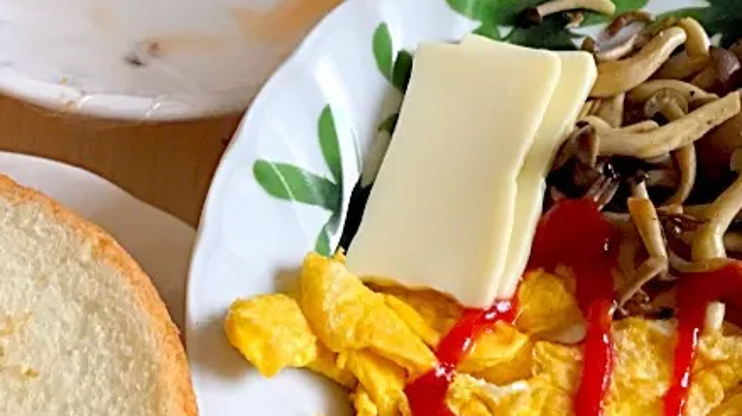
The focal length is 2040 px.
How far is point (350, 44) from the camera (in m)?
0.46
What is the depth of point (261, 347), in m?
0.42
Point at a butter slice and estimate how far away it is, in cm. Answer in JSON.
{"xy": [457, 169], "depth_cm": 45.6}
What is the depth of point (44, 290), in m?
0.44
